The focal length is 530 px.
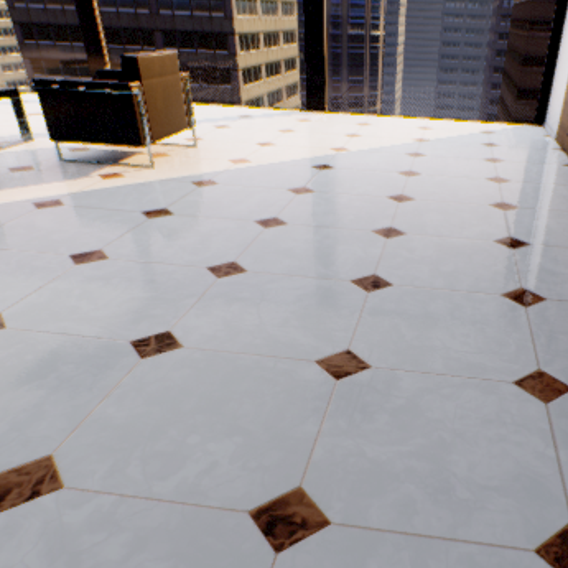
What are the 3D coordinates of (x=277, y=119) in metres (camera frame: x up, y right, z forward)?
(1.98, -0.01, 7.00)

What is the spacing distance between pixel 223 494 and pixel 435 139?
533 cm

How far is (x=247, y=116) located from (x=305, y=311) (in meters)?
5.31

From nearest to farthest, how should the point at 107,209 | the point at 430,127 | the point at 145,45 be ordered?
1. the point at 107,209
2. the point at 430,127
3. the point at 145,45

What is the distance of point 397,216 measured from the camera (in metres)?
3.56

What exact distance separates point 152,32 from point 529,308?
238 feet

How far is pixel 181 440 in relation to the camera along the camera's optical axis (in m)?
1.66

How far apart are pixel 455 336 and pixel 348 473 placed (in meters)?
0.91

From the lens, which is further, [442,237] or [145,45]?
[145,45]

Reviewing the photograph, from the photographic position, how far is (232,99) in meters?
68.0

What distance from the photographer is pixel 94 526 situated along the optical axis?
1380 mm

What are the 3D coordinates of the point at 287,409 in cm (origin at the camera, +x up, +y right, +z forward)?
(-42, 2, 176)

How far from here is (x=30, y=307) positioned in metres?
2.54

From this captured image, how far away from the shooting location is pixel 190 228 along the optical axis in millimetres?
3435

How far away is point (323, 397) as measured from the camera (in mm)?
1803

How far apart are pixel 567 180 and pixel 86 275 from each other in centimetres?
379

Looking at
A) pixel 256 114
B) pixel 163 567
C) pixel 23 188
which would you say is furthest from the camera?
pixel 256 114

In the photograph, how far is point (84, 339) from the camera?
7.40 ft

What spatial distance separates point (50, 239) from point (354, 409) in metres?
2.27

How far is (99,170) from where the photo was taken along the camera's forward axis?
4726 mm

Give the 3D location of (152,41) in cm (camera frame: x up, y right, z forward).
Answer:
(2666, -1391, 6829)

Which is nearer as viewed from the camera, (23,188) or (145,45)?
(23,188)

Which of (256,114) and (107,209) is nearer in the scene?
(107,209)
